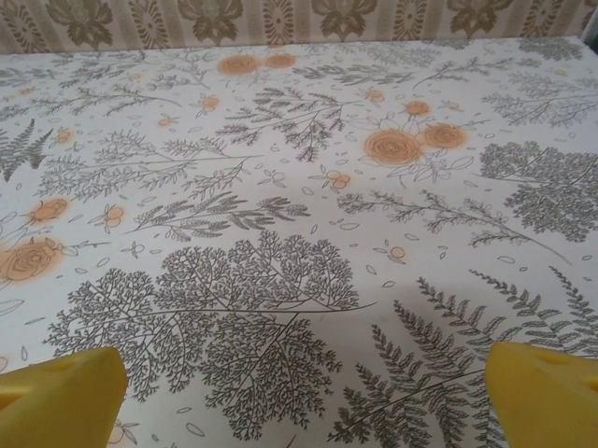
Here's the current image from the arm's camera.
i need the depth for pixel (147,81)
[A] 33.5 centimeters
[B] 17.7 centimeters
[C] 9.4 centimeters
[A] 33.5 centimeters
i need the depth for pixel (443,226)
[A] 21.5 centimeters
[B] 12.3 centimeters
[A] 21.5 centimeters
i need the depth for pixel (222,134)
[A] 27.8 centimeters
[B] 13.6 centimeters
[A] 27.8 centimeters
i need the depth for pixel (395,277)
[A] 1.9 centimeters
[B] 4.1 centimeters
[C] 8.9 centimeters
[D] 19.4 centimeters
[D] 19.4 centimeters
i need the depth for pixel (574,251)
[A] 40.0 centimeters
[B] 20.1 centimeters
[B] 20.1 centimeters
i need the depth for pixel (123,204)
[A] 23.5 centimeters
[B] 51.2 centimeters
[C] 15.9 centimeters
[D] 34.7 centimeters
[A] 23.5 centimeters
